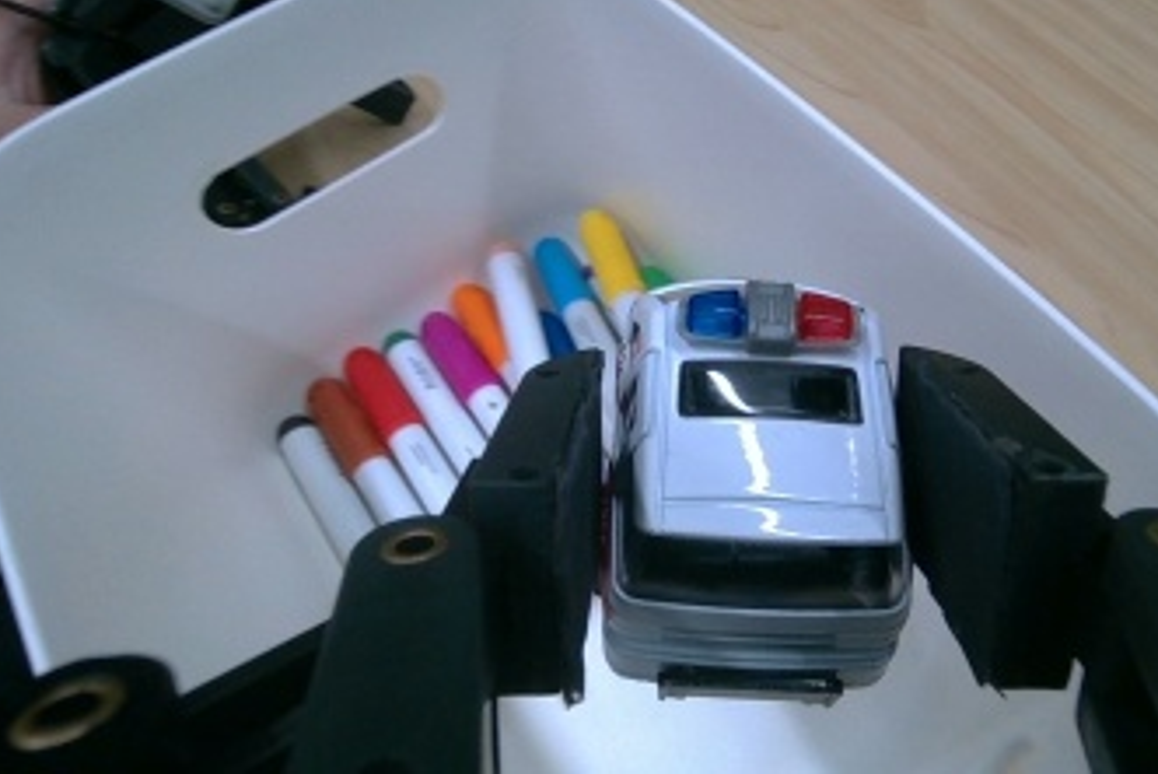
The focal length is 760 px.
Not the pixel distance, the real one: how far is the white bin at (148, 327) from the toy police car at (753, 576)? They're about 21.8 cm apart.
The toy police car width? 3.3 cm wide.
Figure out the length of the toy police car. Roughly 5.0 cm at its longest.
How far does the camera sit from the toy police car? The depth is 8.6 cm.
